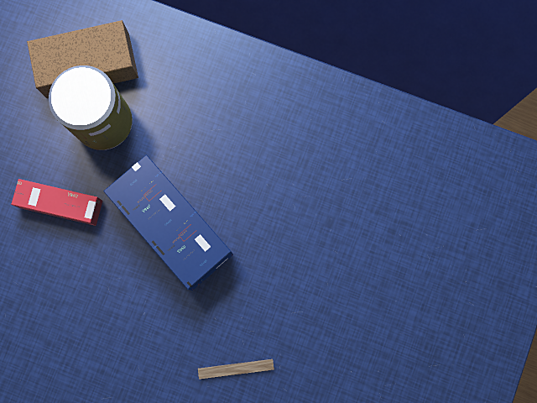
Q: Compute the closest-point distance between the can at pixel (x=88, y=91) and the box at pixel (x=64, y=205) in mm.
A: about 60mm
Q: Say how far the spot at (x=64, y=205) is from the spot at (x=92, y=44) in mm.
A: about 197mm
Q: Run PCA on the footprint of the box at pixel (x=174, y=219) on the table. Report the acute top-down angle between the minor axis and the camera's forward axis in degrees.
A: about 49°
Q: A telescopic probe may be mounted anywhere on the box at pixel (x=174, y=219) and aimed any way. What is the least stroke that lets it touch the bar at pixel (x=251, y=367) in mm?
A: about 92mm
